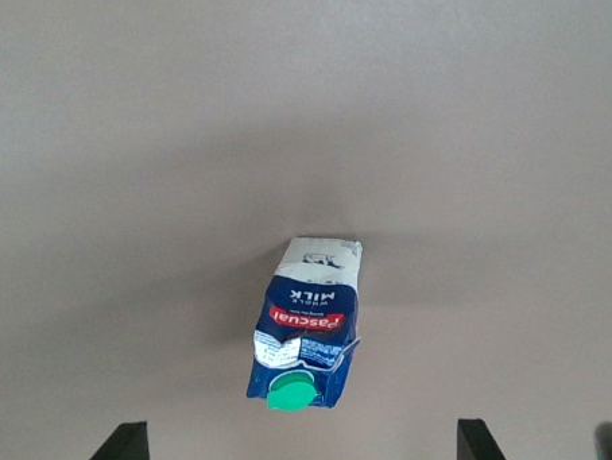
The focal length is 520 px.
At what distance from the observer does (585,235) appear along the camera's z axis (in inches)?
20.84

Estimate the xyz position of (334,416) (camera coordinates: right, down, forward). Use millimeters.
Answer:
(35, 219, 608)

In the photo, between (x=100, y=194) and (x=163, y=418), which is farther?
(x=163, y=418)

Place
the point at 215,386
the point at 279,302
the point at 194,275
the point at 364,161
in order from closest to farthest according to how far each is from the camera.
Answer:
1. the point at 279,302
2. the point at 364,161
3. the point at 194,275
4. the point at 215,386

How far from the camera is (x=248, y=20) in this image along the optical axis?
48.2 cm

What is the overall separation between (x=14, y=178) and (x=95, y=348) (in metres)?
0.20

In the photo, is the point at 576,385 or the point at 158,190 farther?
the point at 576,385

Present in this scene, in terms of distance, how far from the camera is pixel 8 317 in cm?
58.4

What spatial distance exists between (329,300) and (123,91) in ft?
0.93

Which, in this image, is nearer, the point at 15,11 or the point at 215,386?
the point at 15,11

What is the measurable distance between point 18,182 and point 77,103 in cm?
10.5

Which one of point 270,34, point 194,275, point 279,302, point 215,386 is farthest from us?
point 215,386

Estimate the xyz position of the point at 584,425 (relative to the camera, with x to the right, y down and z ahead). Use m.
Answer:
(0.335, 0.235, 0.601)

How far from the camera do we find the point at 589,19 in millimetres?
467

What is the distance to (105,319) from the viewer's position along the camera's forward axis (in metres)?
0.58

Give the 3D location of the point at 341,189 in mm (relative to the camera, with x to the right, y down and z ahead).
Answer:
(37, -41, 526)

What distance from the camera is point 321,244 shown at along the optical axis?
51.3 cm

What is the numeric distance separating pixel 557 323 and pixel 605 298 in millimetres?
58

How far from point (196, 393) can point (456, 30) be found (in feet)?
1.56

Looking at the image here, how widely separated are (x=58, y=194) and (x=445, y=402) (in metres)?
0.48

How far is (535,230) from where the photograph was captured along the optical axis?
52.9cm

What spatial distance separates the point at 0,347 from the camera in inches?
23.45

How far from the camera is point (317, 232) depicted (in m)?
0.54
